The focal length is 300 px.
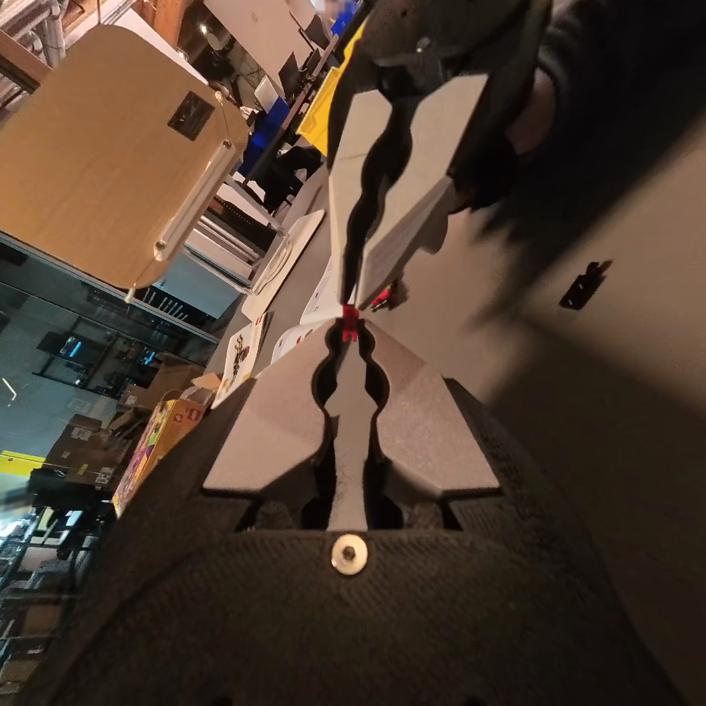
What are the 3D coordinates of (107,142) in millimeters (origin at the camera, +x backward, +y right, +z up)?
(-418, -346, 297)

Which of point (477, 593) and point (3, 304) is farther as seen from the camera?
point (3, 304)

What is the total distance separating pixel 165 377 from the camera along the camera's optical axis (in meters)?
2.540

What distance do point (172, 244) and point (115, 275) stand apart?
0.290 feet

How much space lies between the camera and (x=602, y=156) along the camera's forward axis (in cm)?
16.2

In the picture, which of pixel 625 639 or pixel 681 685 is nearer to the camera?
pixel 625 639

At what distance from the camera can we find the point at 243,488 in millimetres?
64

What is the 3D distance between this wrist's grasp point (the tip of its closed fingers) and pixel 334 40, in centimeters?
320.1

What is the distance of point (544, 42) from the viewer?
5.78 inches

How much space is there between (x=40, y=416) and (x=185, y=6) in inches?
268.01

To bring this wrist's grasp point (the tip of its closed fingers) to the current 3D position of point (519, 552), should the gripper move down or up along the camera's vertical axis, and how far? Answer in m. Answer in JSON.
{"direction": "down", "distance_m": 0.052}

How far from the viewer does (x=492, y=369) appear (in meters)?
0.151

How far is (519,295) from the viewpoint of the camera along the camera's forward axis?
0.523 ft

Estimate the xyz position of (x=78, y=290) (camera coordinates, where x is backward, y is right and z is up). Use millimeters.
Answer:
(-3743, -3474, 792)

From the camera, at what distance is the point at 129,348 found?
4551 millimetres

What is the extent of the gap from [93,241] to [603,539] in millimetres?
581

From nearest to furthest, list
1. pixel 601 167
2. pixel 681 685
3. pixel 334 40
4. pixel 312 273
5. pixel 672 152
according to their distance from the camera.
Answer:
pixel 681 685, pixel 672 152, pixel 601 167, pixel 312 273, pixel 334 40

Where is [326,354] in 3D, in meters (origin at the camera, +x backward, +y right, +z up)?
(-0.107, -0.009, 0.000)

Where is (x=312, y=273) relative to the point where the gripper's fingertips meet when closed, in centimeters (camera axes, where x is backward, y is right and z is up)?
(-25.8, -5.6, 9.6)

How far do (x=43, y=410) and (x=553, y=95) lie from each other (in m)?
5.955

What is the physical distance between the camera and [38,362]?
4049 mm

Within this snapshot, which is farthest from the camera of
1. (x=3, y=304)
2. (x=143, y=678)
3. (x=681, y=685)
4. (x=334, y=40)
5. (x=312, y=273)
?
(x=3, y=304)

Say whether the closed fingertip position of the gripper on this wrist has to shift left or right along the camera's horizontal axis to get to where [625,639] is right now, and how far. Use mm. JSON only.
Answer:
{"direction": "right", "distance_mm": 41}

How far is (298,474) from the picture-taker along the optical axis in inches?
2.66

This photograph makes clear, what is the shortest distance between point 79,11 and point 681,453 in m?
5.644

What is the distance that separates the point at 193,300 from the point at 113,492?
2651 millimetres

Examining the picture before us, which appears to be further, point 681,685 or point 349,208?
point 349,208
